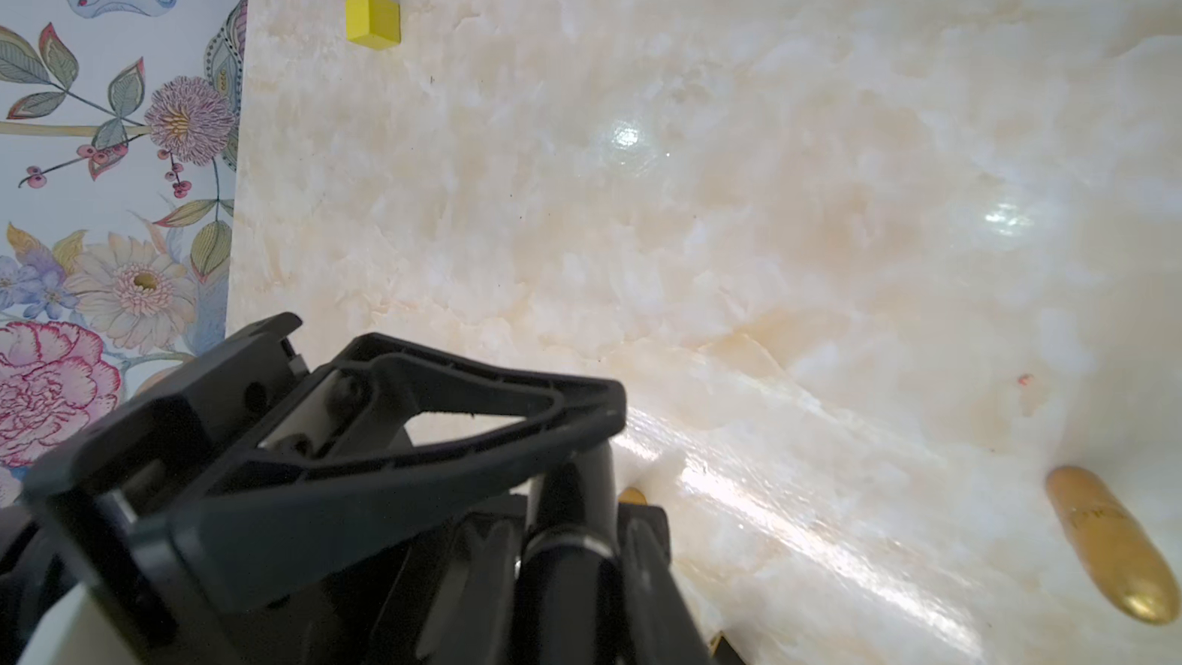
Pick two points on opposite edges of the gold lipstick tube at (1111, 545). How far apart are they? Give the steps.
Physical size ~ 2.2 cm
Edges: (1083, 566), (1140, 525)
Apparent size = sqrt((1140 - 1083)**2 + (566 - 525)**2) = 70 px
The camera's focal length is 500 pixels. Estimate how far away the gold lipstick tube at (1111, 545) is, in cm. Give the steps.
Distance = focal length * physical size / apparent size = 500 * 2.2 / 70 = 15.7 cm
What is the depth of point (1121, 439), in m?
0.19
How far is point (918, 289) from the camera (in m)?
0.22
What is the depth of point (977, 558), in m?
0.21
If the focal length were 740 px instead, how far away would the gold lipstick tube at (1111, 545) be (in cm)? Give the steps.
Distance = focal length * physical size / apparent size = 740 * 2.2 / 70 = 23.3 cm
